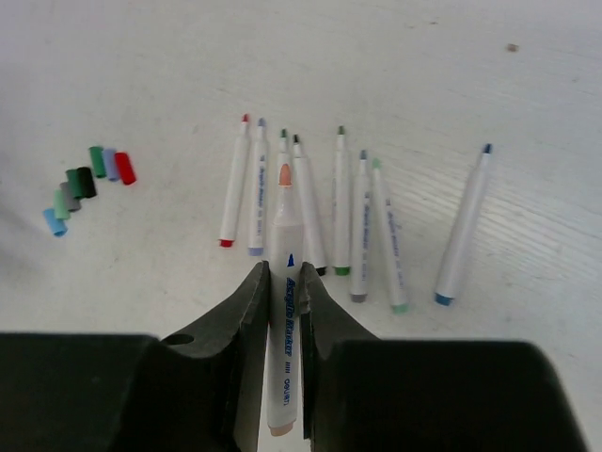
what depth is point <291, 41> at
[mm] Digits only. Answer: 298
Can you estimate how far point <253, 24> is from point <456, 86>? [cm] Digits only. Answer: 17.5
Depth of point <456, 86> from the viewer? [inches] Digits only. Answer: 10.0
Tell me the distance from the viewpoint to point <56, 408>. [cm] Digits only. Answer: 3.1
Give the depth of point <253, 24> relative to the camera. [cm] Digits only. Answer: 31.0
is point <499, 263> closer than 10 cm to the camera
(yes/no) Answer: No
